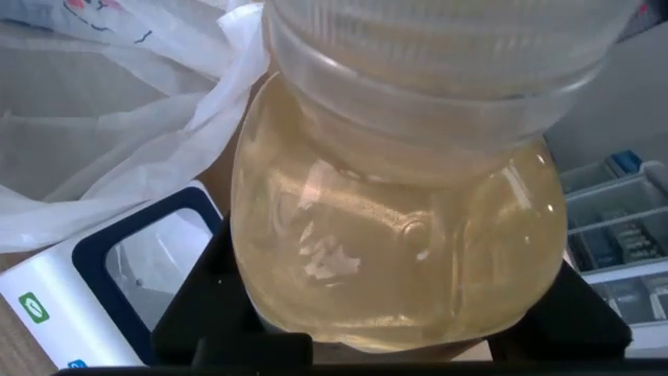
> Find the depth of the spot at <31, 348>.
A) 15 inches B) 9 inches C) 26 inches
B) 9 inches
> Find the depth of the spot at <56, 319>.
A) 15 inches B) 54 inches C) 29 inches D) 8 inches
D) 8 inches
> Find the depth of the spot at <61, 336>.
A) 5 inches B) 8 inches
B) 8 inches
> Find the depth of the spot at <29, 276>.
A) 5 inches B) 8 inches
B) 8 inches
> Give an estimate of the distance between the spot at <31, 348> and the spot at <56, 319>. Roughly is fine.
2 inches
